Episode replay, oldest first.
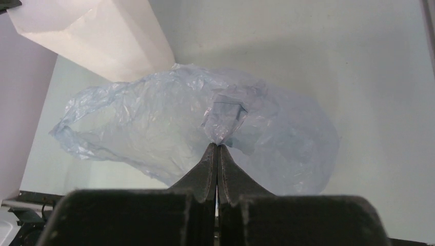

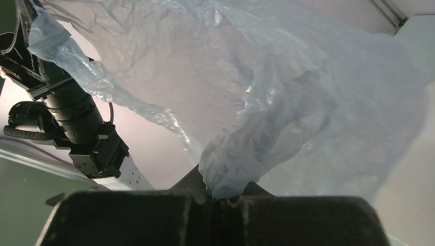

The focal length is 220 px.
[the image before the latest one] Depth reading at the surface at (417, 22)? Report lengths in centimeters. 44.9 centimetres
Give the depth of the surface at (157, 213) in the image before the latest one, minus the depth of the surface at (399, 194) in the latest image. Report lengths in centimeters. -46.8 centimetres
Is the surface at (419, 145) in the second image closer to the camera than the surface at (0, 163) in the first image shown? yes
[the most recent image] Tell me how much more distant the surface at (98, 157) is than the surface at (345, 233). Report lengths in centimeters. 32.2 centimetres
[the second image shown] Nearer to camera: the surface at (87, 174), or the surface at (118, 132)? the surface at (87, 174)
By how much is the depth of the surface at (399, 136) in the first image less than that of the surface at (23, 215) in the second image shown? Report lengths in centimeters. 28.0 centimetres
